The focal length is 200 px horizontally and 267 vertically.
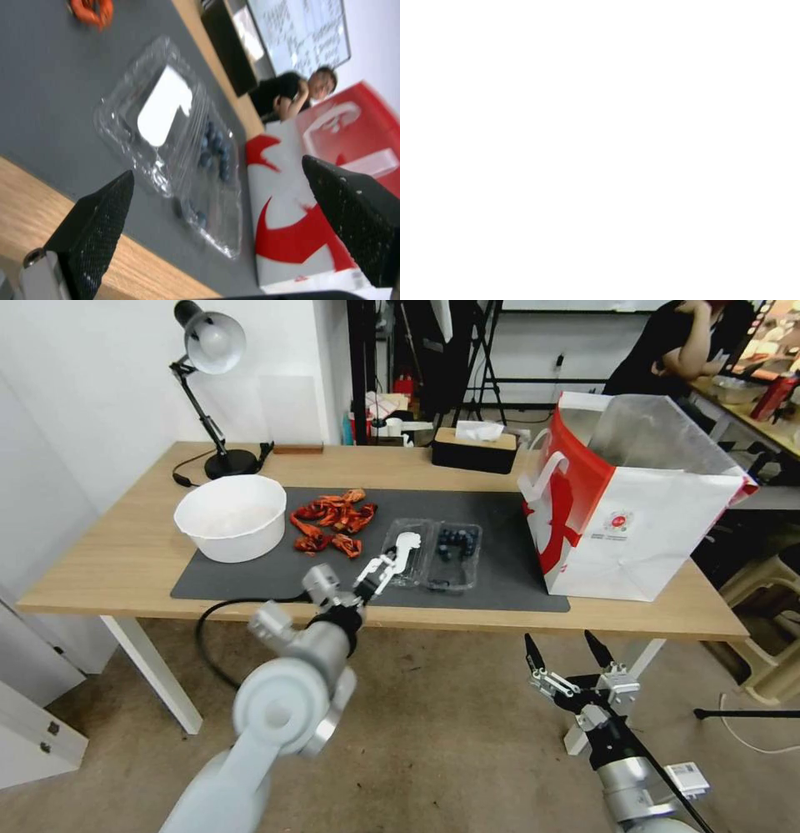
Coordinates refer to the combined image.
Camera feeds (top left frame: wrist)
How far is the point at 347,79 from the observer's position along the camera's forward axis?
2552 mm

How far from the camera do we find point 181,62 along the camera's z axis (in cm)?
37.9

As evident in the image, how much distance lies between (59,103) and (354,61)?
10.441 ft

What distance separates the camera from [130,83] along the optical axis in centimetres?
24.1

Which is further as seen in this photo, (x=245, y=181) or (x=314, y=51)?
(x=314, y=51)

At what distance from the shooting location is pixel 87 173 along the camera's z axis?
16.4cm

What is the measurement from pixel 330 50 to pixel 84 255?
3.118m

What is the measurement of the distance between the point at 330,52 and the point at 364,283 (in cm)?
281.2

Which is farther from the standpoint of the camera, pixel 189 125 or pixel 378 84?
pixel 378 84

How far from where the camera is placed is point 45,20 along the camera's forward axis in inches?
6.73

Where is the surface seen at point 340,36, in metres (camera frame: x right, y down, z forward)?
(1.716, -1.080, 2.408)

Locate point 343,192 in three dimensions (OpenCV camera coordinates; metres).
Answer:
(0.062, 0.012, 0.084)

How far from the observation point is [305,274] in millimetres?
329

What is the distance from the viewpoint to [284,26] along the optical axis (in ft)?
8.273

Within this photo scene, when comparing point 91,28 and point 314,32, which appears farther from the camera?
point 314,32

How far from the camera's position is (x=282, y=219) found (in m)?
0.387

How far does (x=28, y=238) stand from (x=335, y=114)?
1.583 ft
